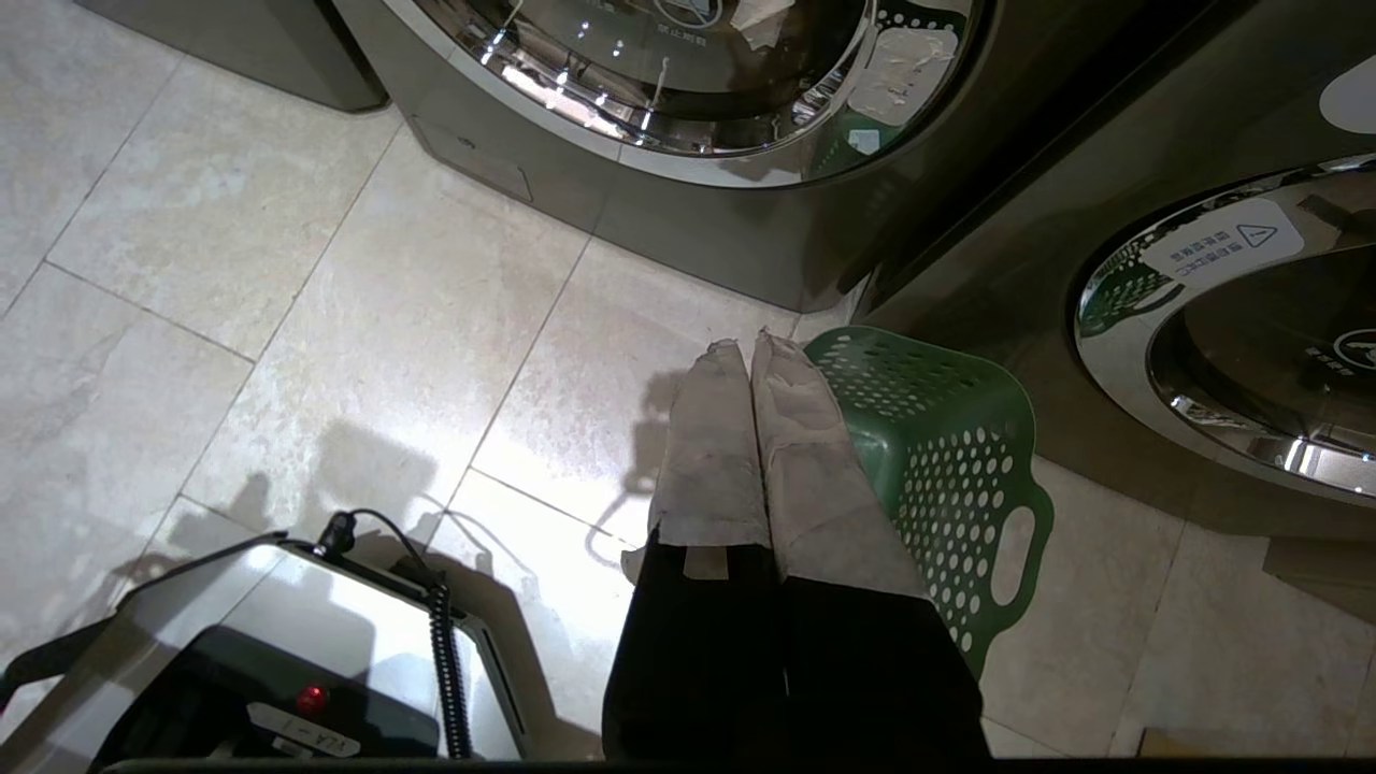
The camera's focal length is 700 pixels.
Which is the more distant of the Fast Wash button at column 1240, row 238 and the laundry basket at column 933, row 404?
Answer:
the laundry basket
